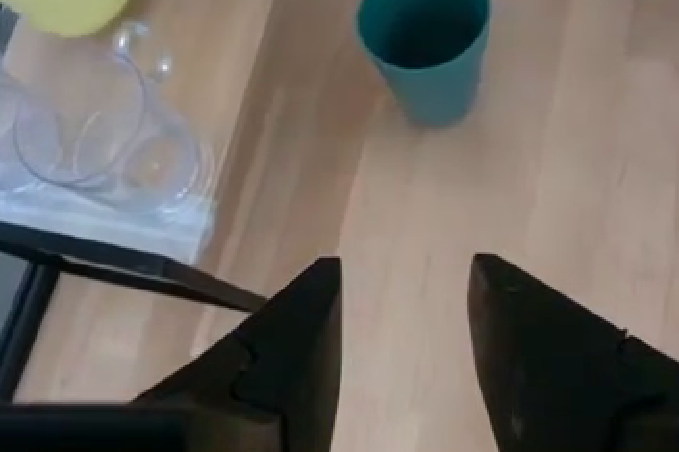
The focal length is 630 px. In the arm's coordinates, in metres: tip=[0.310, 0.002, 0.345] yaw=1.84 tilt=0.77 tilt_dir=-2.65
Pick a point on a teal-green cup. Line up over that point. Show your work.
Teal-green cup: at (424, 8)
Spot straight below the gripper: (468, 409)
Offset right in the picture: about -0.008 m
Offset up in the picture: about 0.266 m
Picture right, in the arm's axes = (cos(yaw), sin(yaw)) = (cos(1.84), sin(1.84)) = (-0.266, 0.964)
Picture up, in the arm's axes = (-sin(yaw), cos(yaw)) = (-0.964, -0.266)
Move = offset right * picture right + offset up * picture up = -0.008 * (-0.266, 0.964) + 0.266 * (-0.964, -0.266) = (-0.254, -0.078) m
Goal = tip + move = (0.310, 0.002) + (-0.254, -0.078) = (0.056, -0.076) m
Length of the move = sqrt((-0.254)^2 + (-0.078)^2) = 0.266 m
Lined up to begin with (within 0.02 m)? 0.266 >= 0.02, so no
